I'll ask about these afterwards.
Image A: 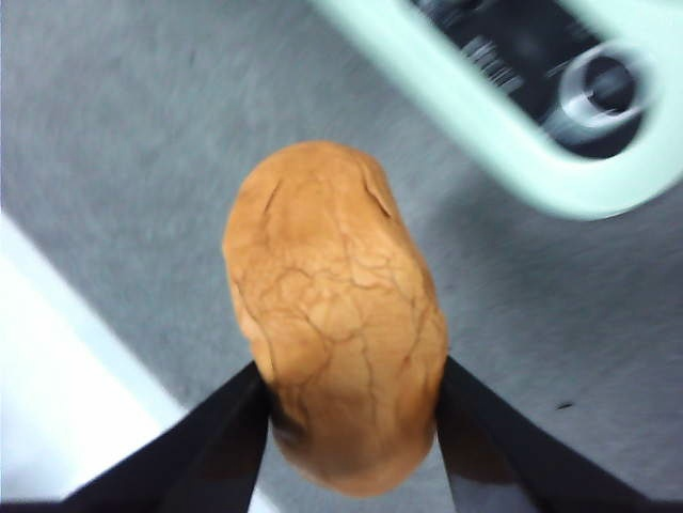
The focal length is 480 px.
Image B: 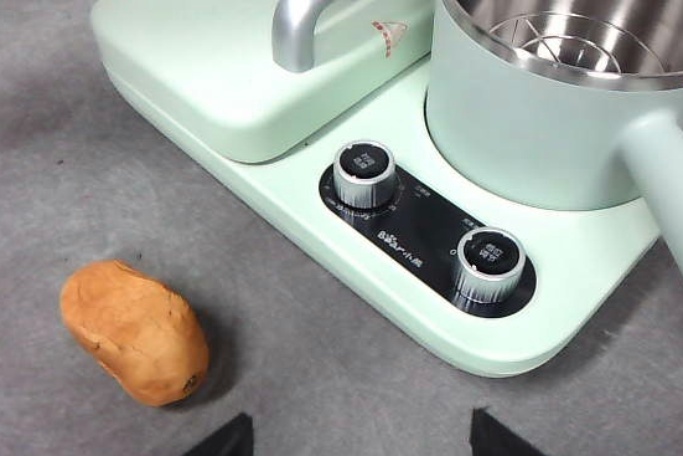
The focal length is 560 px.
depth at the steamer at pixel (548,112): 10.0in
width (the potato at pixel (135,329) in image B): 2.1in
